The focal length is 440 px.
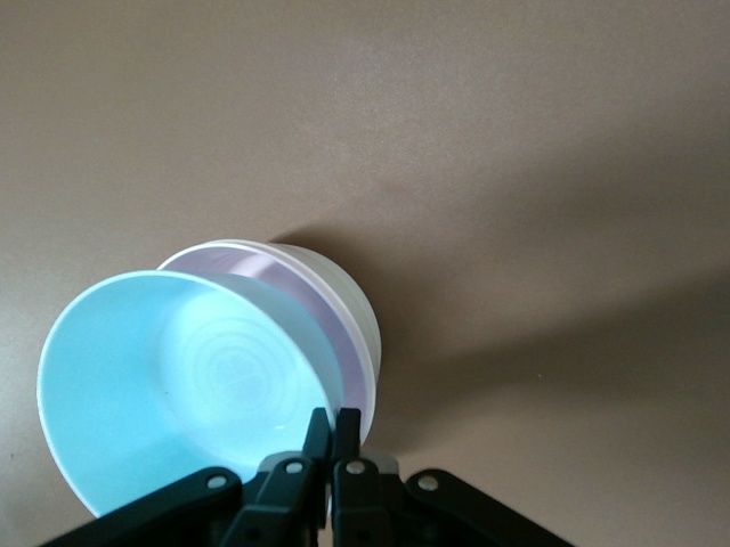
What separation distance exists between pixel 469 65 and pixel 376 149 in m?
0.051

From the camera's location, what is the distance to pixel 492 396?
0.208m

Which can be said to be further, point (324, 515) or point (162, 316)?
point (162, 316)

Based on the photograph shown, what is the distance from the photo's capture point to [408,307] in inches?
8.35

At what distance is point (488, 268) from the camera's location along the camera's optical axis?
0.195 m

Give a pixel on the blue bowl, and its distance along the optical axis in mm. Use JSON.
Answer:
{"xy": [171, 376], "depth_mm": 195}

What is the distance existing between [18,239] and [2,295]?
2.03 inches

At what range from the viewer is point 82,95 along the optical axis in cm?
24.9

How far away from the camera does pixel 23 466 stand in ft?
1.182

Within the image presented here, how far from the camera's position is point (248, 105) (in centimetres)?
21.5

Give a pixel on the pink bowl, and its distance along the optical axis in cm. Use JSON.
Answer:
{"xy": [295, 284], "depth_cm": 19.7}

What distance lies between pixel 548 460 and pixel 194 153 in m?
0.235

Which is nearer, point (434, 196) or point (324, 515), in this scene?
point (324, 515)

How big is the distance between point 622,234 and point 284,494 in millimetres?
155

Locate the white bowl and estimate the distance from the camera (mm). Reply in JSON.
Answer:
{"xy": [342, 299], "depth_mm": 191}

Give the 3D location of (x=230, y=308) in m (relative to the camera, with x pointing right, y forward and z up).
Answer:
(-0.058, 0.187, -0.014)

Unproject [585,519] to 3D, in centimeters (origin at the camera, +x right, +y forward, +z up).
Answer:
(10.3, 20.7, -11.6)

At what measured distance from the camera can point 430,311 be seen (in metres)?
0.209

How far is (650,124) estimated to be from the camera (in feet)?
0.532

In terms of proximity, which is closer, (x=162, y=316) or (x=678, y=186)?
(x=678, y=186)
